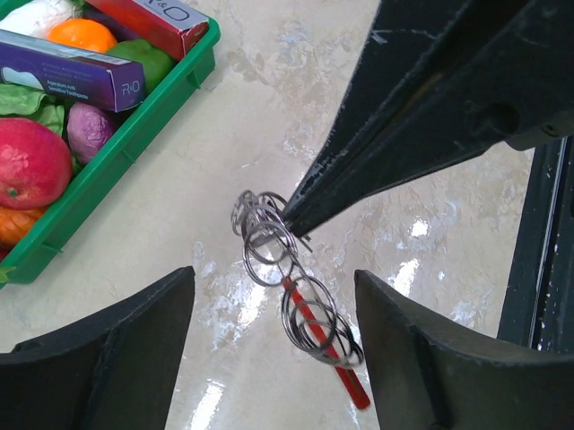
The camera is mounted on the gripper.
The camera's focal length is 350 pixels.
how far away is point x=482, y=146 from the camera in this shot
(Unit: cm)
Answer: It's roughly 7.5 cm from the lens.
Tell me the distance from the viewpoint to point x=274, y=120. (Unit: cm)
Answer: Close to 43.8 cm.
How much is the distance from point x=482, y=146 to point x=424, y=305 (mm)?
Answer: Roughly 331 mm in a straight line.
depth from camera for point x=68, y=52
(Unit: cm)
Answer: The depth is 34.3 cm.
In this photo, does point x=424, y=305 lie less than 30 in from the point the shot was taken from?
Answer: yes
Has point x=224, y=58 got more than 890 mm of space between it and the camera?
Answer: no
